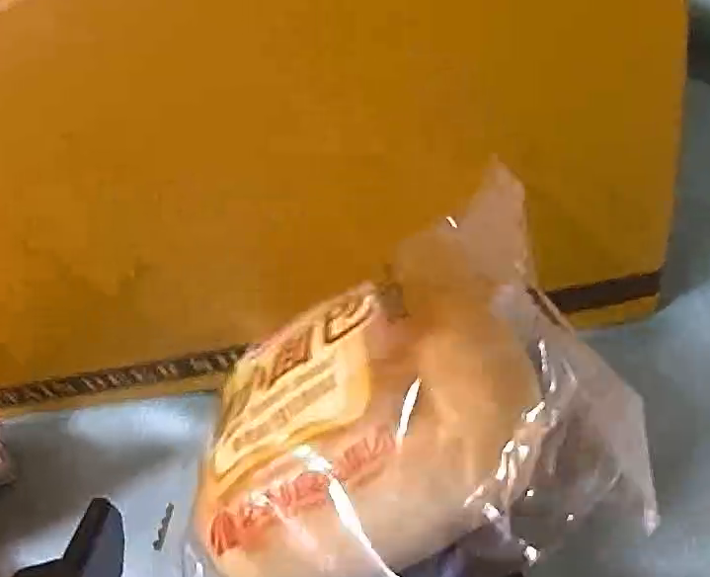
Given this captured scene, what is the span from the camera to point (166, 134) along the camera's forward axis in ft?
0.366

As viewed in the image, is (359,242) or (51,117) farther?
(359,242)

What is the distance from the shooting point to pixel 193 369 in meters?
0.161

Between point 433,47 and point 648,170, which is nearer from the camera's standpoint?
point 433,47

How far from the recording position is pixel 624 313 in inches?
6.04

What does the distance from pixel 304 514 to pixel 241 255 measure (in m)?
0.071

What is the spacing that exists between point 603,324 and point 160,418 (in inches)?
4.98

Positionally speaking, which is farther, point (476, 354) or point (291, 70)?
point (291, 70)

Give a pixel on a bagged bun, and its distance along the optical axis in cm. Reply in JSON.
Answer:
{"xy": [376, 443], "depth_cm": 7.7}

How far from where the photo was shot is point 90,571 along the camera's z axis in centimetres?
8.5

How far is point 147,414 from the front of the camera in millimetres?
167

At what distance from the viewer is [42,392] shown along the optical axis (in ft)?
0.545

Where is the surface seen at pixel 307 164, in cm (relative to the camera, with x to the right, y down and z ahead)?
(-0.9, -2.5, 11.9)

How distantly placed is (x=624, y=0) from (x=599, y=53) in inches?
0.48

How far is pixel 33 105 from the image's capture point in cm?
10.3

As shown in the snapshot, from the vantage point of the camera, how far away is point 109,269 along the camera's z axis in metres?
0.134

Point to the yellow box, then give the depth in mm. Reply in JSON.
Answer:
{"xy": [228, 156], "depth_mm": 116}

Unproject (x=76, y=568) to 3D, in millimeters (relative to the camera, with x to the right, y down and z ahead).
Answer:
(-44, 44, 82)

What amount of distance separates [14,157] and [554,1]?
0.109 meters
